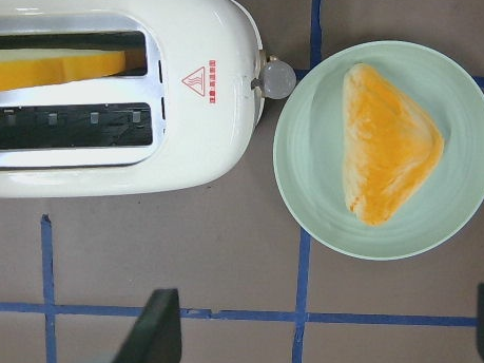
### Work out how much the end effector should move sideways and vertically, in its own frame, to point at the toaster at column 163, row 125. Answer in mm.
left 87 mm, up 39 mm

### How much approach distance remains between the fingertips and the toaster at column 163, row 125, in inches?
5.4 in

